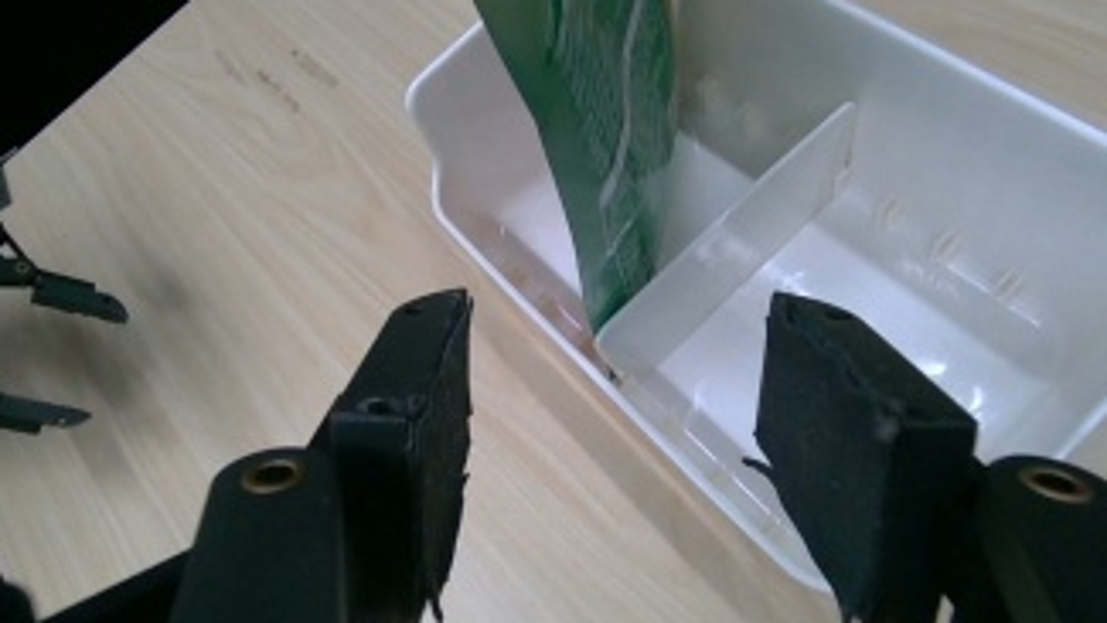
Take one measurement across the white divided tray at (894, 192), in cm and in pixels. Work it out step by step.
Actual span: about 16.1 cm
Opposite edges: (613, 394), (953, 54)
Span in pixels = sqrt((953 - 613)^2 + (394 - 54)^2) = 481 px
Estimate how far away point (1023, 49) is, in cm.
31.7
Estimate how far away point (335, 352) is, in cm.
35.1
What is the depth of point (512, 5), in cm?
14.3
